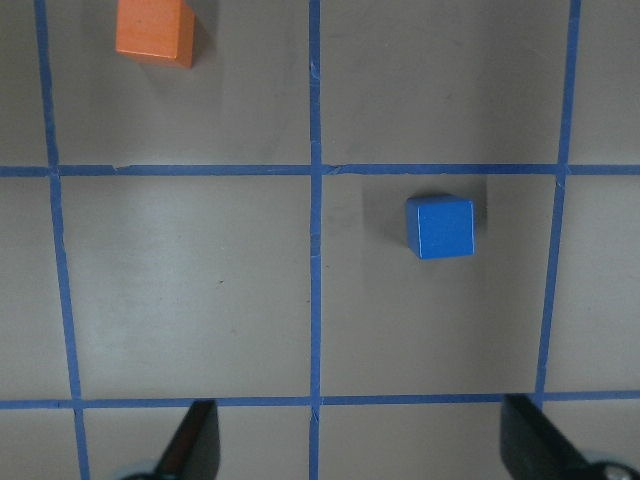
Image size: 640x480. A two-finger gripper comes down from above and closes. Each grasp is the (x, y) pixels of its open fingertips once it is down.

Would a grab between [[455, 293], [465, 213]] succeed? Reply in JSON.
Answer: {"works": false, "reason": "finger_hits_object"}

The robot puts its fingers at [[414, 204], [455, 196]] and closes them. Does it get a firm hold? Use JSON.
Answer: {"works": false, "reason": "too_narrow"}

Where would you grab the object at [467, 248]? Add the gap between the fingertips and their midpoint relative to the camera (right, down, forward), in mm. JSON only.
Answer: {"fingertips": [[394, 233], [478, 215]], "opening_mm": 80, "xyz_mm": [107, -14, 435]}

